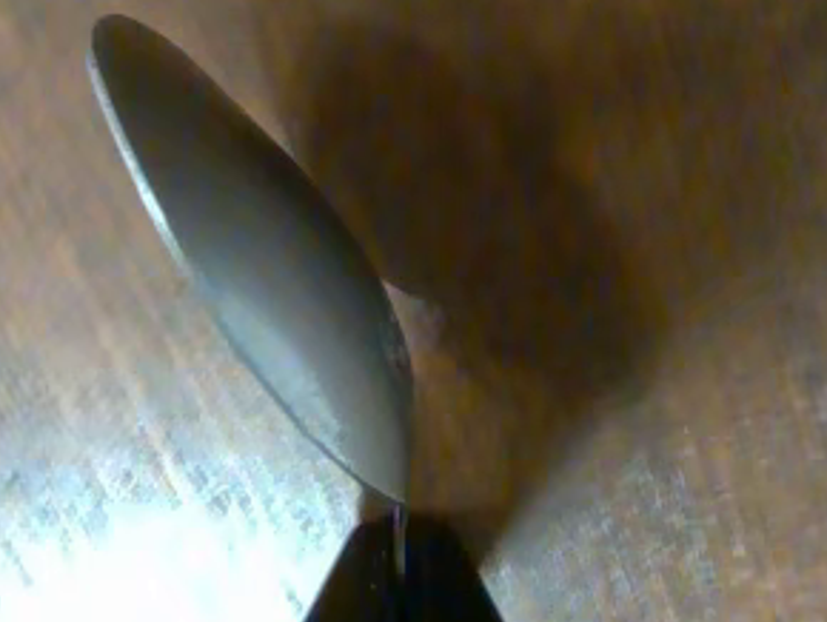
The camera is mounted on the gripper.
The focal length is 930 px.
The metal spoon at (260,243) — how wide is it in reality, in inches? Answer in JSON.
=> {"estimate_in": 0.5}
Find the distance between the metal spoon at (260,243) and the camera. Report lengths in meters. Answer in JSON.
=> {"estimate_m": 0.070}
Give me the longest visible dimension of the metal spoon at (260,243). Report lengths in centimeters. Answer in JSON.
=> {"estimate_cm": 4.4}
